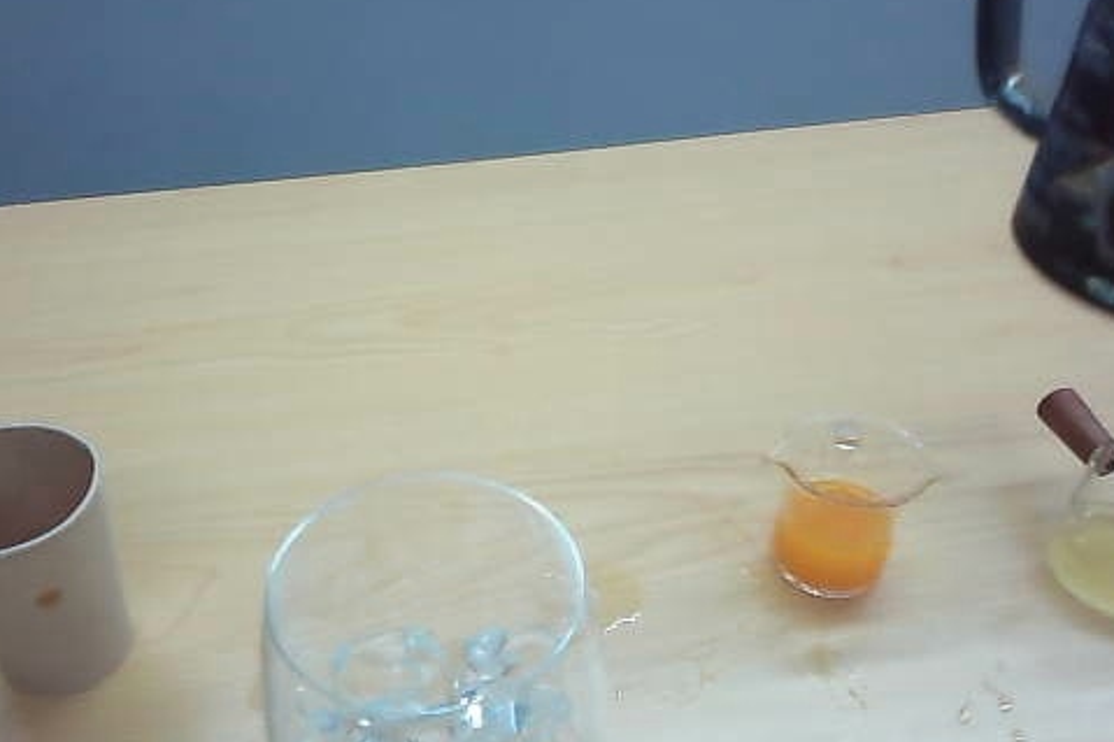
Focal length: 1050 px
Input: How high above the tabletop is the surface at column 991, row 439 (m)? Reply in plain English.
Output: Measured up from the tabletop, the surface at column 991, row 439 is at 0.000 m.
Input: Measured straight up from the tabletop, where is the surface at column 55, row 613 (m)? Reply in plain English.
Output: Relative to the tabletop, the height of the surface at column 55, row 613 is 0.052 m.
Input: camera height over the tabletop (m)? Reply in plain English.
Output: The lens's height over the tabletop is 0.359 m.
